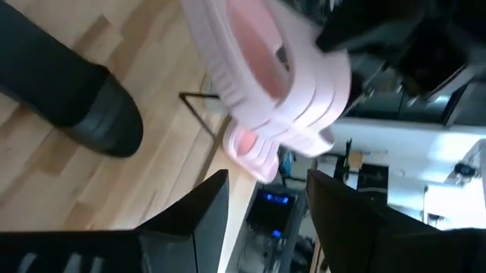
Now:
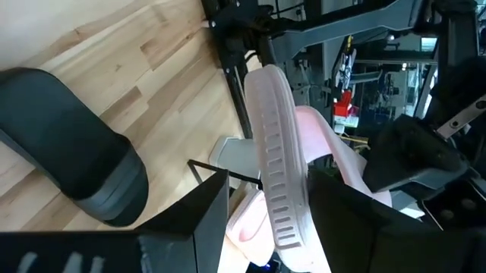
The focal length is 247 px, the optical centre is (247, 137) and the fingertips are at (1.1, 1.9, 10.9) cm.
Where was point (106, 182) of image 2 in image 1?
[92, 108]
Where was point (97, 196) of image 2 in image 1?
[86, 121]
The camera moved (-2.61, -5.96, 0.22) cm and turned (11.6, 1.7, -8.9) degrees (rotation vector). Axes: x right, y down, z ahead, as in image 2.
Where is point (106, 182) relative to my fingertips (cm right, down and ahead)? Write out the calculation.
In image 1: (92, 108)
Lens distortion: small
With the camera's turn undone = (92, 108) rotated by (-11.6, -1.7, 8.9) degrees = (86, 134)
Parallax in y = 134 − 182 = -48 px
Pixels from centre = 134 − 137 = -3 px
Depth = (focal length × move down − pixels from centre × move ahead) / parallax = (247 × (-5.96) − (-3) × 0.22) / (-48) = (-1472.12 − (-0.66)) / (-48) = -1471.46 / (-48) = 30.7 cm
Right of the camera ≈ -17.8 cm
Down from the camera ≈ 5.7 cm
From the fingertips = (right, down, depth) − fingertips = (-17.8, 5.7, 30.7) − (1.1, 1.9, 10.9) = (-18.9, 3.8, 19.8) cm
Between the fingers? no
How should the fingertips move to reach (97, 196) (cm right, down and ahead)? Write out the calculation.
In image 1: (86, 121)
Lens distortion: small
With the camera's turn undone = (86, 121) rotated by (-11.6, -1.7, 8.9) degrees = (76, 145)
Parallax in y = 145 − 196 = -51 px
Pixels from centre = 145 − 137 = 8 px
Depth = (focal length × move down − pixels from centre × move ahead) / parallax = (247 × (-5.96) − 8 × 0.22) / (-51) = (-1472.12 − 1.76) / (-51) = -1473.88 / (-51) = 28.9 cm
Right of the camera ≈ -17.8 cm
Down from the camera ≈ 6.9 cm
From the fingertips = (right, down, depth) − fingertips = (-17.8, 6.9, 28.9) − (1.1, 1.9, 10.9) = (-18.9, 5.0, 18.0) cm
Between the fingers? no
